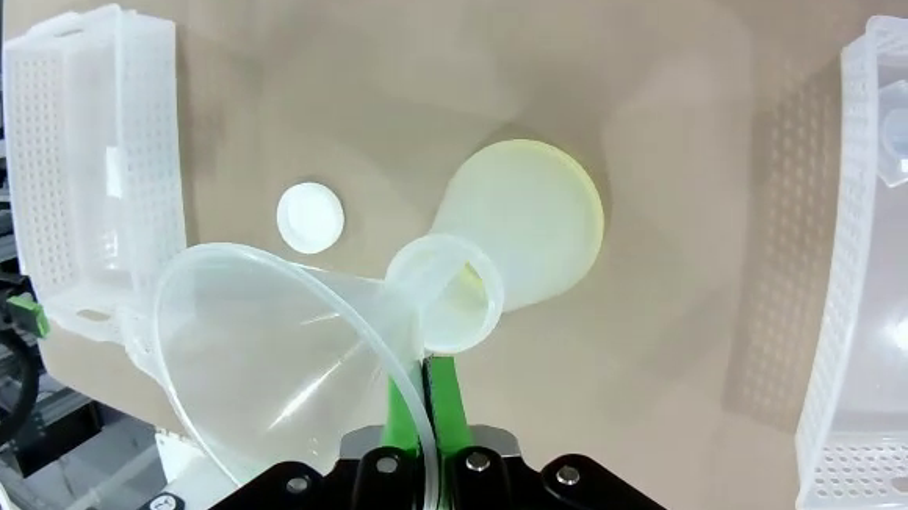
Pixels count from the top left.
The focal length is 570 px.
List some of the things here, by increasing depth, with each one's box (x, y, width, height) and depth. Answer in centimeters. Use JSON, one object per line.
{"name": "white round cap", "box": [277, 181, 67, 74], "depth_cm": 42.3}
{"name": "white plastic basket", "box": [3, 5, 183, 338], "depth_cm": 52.4}

